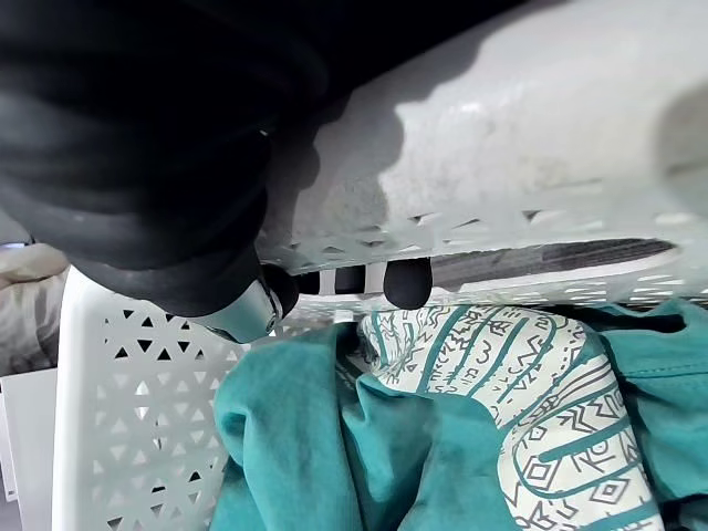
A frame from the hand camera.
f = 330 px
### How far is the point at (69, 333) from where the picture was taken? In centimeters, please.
14.2

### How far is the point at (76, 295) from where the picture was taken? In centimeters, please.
14.4

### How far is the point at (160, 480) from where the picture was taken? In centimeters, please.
15.9

